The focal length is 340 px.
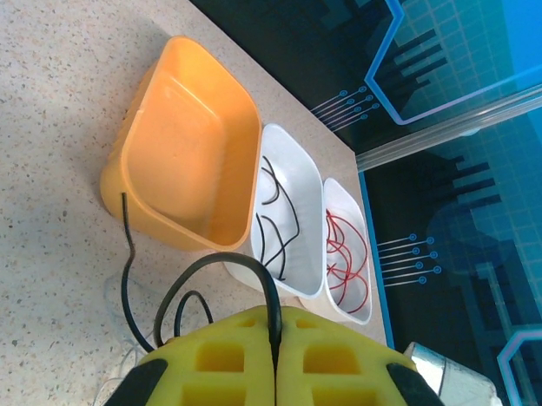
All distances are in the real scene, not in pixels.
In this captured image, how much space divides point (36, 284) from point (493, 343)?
2.659 feet

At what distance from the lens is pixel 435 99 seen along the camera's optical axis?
794mm

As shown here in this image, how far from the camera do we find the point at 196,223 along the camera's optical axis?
0.41 metres

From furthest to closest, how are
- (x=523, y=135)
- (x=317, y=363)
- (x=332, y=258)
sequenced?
(x=523, y=135) > (x=332, y=258) > (x=317, y=363)

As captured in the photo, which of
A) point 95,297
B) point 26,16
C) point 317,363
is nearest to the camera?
point 317,363

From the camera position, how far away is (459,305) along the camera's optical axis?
29.65 inches

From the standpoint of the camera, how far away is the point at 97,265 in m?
0.30

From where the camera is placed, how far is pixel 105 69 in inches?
14.56

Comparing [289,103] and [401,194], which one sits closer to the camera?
[289,103]

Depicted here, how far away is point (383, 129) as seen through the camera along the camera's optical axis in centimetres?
89.2

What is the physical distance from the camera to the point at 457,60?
69.1cm

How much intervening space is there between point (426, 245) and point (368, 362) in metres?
0.86

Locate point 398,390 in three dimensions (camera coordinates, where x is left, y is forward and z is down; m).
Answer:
(-0.021, 0.056, 0.031)

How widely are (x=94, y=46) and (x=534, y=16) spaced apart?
2.421ft

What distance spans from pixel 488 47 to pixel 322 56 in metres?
0.33

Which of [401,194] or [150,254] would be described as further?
[401,194]

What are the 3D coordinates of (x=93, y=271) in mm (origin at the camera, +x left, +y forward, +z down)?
(157, 298, 60)

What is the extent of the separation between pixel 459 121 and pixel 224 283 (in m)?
0.76

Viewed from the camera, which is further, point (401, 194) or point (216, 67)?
point (401, 194)

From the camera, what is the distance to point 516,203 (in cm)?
74.7

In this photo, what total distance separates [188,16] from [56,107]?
298 mm

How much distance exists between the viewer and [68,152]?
1.020ft

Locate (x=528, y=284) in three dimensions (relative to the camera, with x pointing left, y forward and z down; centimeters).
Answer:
(-53.2, 69.1, 16.7)
